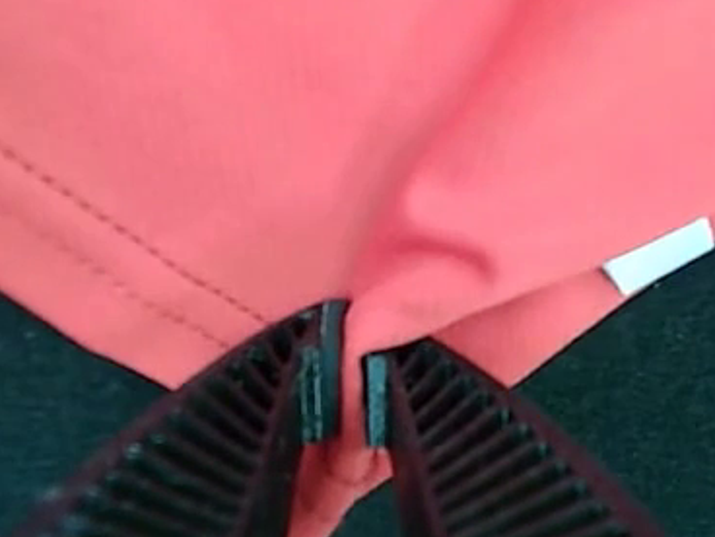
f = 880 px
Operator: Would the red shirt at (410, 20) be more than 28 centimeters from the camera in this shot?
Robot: nope
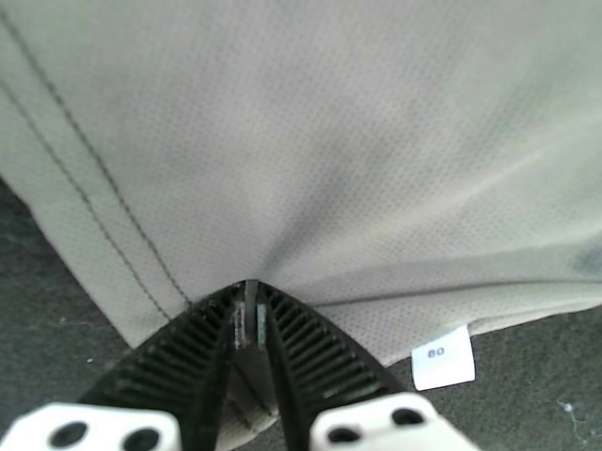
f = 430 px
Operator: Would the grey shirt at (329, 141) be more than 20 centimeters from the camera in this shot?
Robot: nope
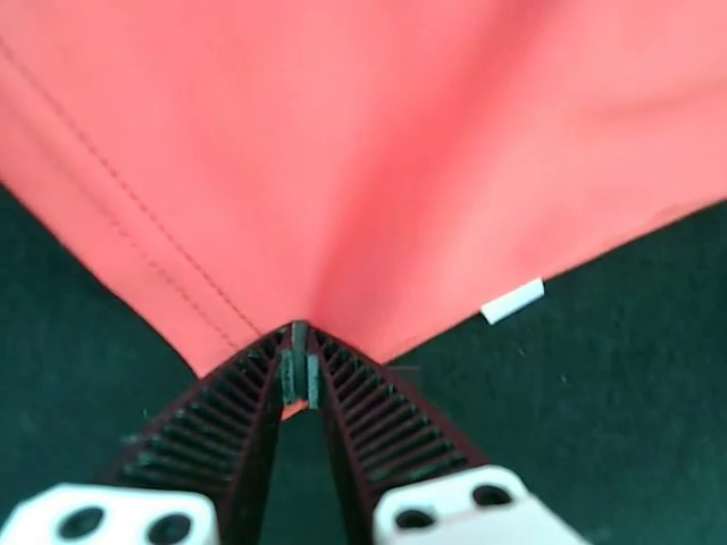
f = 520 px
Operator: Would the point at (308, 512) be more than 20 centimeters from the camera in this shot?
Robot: nope
